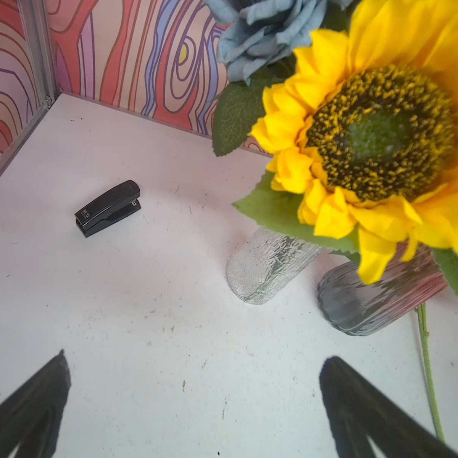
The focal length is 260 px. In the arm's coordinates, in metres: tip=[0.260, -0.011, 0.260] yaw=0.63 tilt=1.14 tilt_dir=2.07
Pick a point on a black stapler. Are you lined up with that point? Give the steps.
Black stapler: at (116, 204)
Where the gripper would land if it went straight down: (130, 412)
Offset right in the picture ≈ -0.059 m
Offset up in the picture ≈ 0.238 m
Picture right, in the arm's axes = (cos(yaw), sin(yaw)) = (cos(0.63), sin(0.63)) = (0.808, 0.589)
Picture up, in the arm's axes = (-sin(yaw), cos(yaw)) = (-0.589, 0.808)
Move = offset right · picture right + offset up · picture up = -0.059 · (0.808, 0.589) + 0.238 · (-0.589, 0.808) = (-0.188, 0.158) m
Target = tip + move = (0.260, -0.011) + (-0.188, 0.158) = (0.072, 0.147) m
Length of the move = √((-0.188)² + 0.158²) = 0.246 m
Lined up (within 0.02 m)? 0.246 ≥ 0.02, so no
